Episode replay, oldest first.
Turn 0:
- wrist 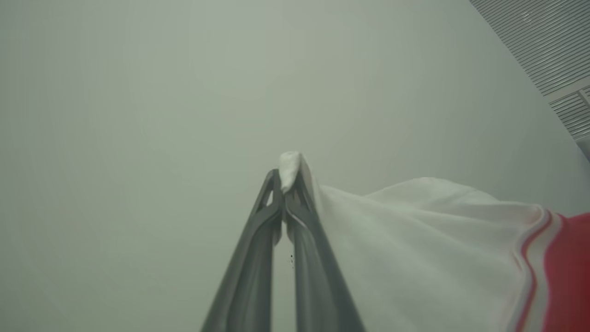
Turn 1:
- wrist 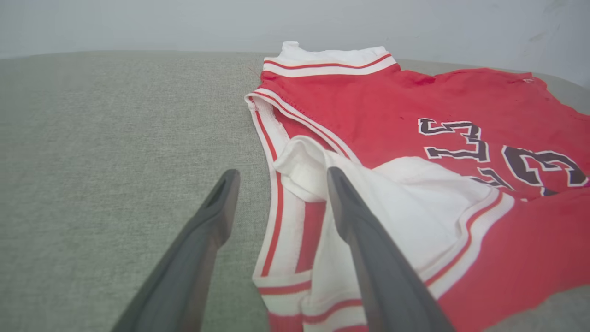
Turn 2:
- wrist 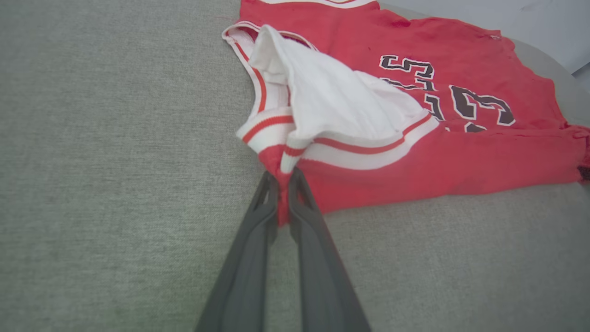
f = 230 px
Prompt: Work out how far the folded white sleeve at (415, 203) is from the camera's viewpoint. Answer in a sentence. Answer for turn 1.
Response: The range from the camera to the folded white sleeve at (415, 203) is 13.6 centimeters.

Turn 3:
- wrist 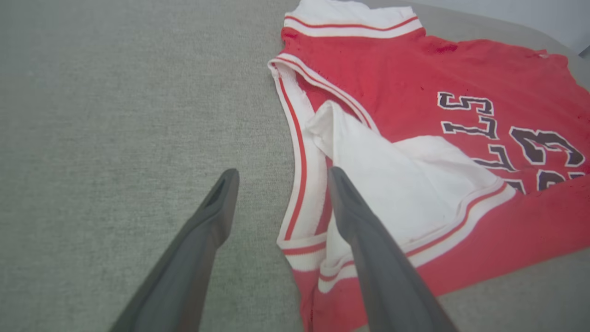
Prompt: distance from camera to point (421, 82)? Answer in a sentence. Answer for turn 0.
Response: From where the picture was taken, point (421, 82) is about 50.0 centimeters away.

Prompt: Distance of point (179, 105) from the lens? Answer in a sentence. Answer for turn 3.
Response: The range from the camera to point (179, 105) is 17.1 centimeters.

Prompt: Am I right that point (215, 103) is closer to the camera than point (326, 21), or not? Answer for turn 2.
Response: yes

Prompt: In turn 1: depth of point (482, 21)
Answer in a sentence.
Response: Seen from the camera, point (482, 21) lies at a depth of 52.5 centimeters.

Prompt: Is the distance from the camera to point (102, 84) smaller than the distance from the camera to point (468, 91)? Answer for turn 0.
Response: yes

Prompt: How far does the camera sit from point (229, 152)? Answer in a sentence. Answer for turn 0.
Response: Point (229, 152) is at a depth of 41.9 centimeters.

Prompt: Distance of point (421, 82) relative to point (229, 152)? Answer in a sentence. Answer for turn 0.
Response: A straight line from point (229, 152) to point (421, 82) would be 44.0 centimeters long.

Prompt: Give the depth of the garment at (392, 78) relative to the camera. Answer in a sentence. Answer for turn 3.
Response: The camera is separated from the garment at (392, 78) by 22.2 centimeters.

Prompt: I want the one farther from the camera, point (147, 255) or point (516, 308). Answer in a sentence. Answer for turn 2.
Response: Of point (147, 255) and point (516, 308), the one with the larger depth is point (516, 308).

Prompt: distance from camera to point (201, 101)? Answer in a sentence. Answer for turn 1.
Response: The distance from the camera to point (201, 101) comes out to 21.3 centimeters.

